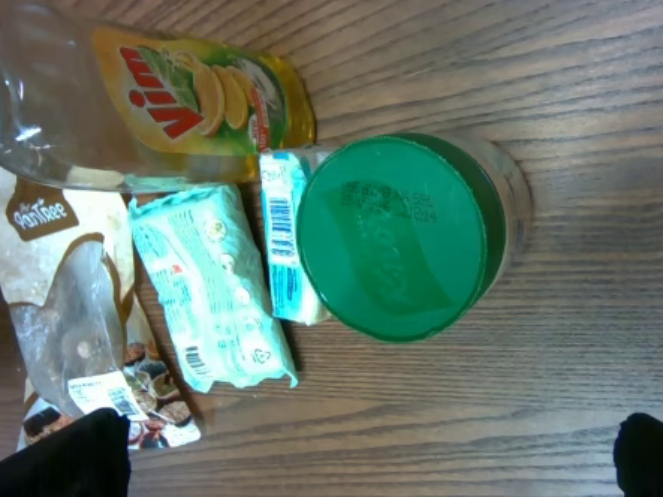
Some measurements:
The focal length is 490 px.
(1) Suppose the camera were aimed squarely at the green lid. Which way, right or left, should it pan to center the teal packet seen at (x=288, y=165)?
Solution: Left.
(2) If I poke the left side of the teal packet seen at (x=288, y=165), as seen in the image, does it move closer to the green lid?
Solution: Yes.
